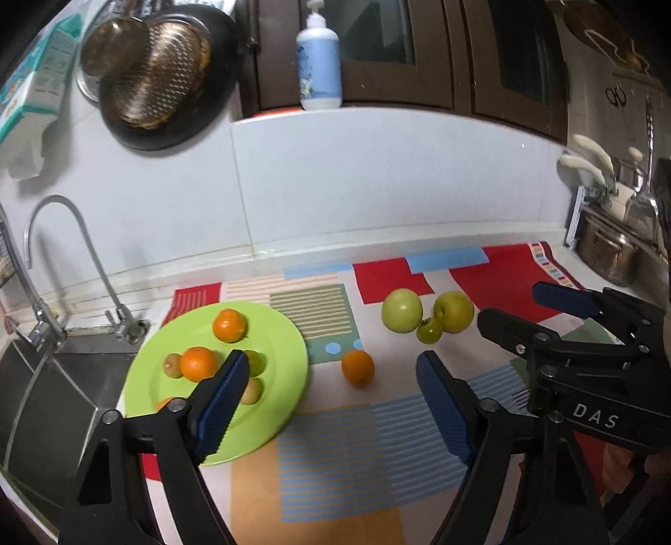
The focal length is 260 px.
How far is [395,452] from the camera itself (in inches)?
6.90

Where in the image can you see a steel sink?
(46, 390)

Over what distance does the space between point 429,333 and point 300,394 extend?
149mm

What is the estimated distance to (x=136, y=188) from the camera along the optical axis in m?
0.288

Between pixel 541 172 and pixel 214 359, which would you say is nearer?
pixel 214 359

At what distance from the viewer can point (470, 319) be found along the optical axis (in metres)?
0.262

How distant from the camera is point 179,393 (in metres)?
0.225

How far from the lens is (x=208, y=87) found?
0.213m

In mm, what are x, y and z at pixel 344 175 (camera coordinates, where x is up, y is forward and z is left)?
(154, 341, -17)

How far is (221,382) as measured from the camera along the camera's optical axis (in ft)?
0.281

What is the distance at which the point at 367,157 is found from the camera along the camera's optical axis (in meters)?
0.329

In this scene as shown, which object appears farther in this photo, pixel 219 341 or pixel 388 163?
pixel 388 163

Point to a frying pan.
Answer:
(168, 80)

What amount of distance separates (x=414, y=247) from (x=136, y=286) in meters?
0.488

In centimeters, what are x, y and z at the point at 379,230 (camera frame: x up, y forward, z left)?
(8.6, 39.6, -7.4)

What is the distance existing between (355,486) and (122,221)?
473mm

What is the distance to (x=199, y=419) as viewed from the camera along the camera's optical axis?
0.067m

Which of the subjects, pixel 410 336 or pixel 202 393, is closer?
pixel 202 393

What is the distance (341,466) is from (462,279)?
0.314 m
